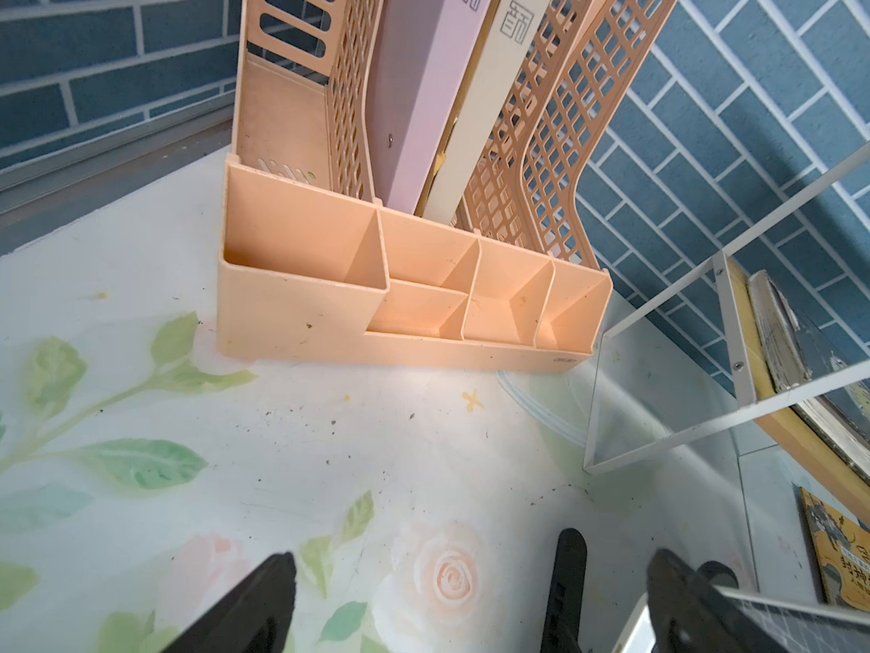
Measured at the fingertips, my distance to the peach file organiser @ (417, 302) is 20.9 cm.
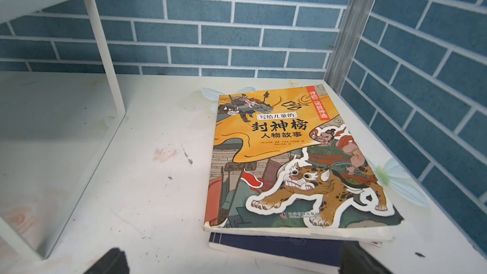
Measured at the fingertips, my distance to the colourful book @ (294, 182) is 15.9 cm.
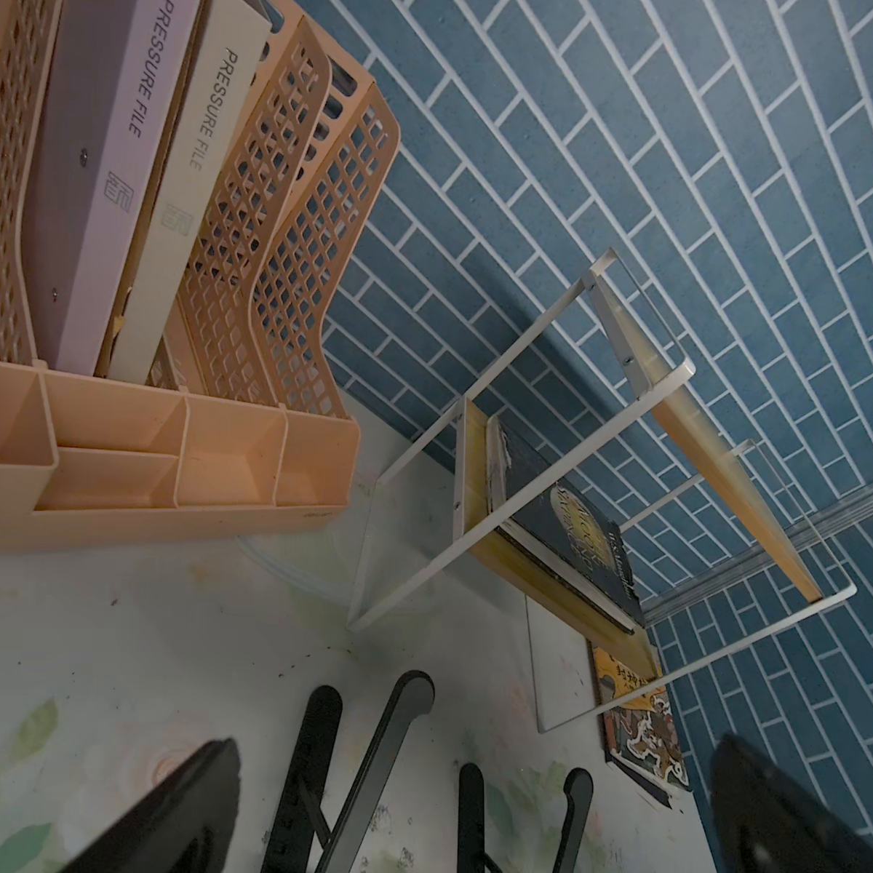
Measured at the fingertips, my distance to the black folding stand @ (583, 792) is 35.9 cm.
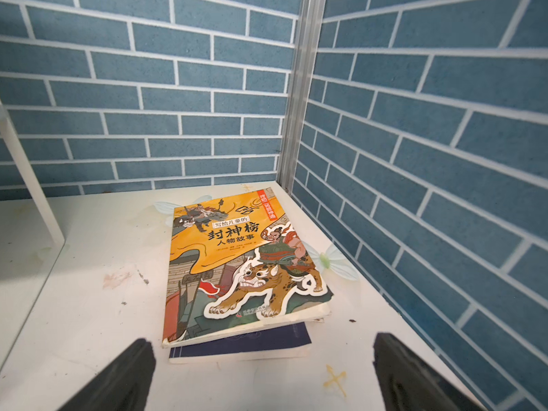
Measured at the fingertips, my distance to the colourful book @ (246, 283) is 17.6 cm.
